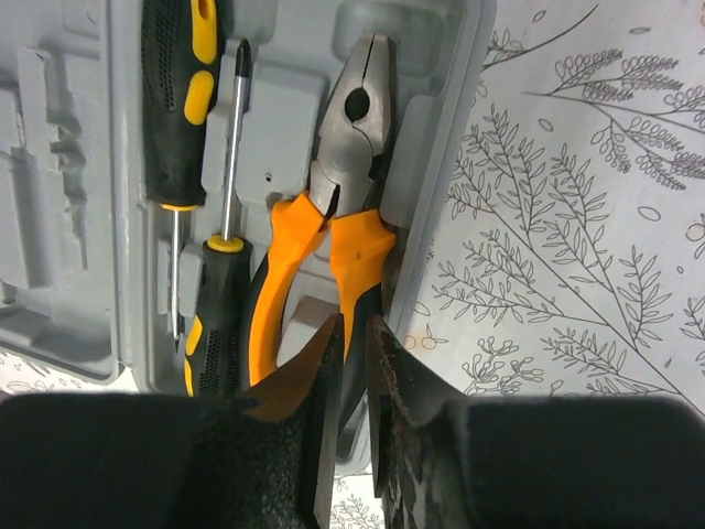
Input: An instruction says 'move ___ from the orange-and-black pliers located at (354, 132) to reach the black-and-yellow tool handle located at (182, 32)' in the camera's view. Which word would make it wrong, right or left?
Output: right
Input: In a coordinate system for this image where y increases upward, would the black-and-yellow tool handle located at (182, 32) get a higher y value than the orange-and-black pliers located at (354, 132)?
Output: yes
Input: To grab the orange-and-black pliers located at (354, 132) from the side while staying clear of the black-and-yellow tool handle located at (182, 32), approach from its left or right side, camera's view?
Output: right
